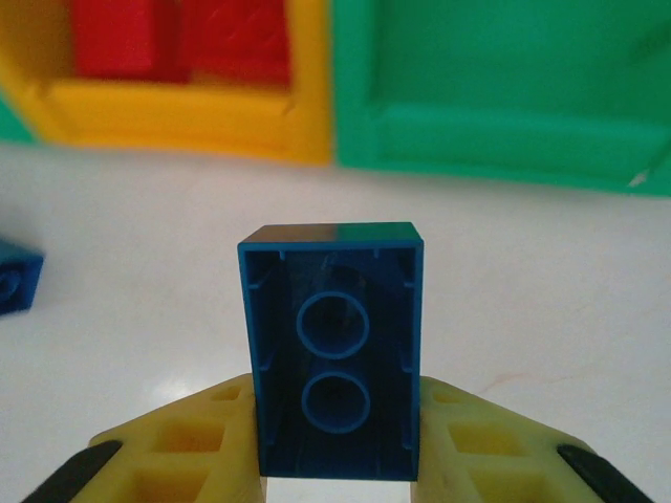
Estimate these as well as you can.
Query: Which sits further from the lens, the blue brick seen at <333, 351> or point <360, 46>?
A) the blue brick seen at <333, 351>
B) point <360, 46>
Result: B) point <360, 46>
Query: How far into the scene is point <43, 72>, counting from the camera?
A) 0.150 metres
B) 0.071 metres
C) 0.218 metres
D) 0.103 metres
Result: A) 0.150 metres
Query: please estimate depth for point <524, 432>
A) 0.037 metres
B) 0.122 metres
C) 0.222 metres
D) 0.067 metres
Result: D) 0.067 metres
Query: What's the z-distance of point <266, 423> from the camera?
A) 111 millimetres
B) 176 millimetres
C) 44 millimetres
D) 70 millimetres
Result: D) 70 millimetres
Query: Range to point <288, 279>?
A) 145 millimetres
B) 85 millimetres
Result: B) 85 millimetres
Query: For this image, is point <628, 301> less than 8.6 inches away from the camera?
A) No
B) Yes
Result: B) Yes
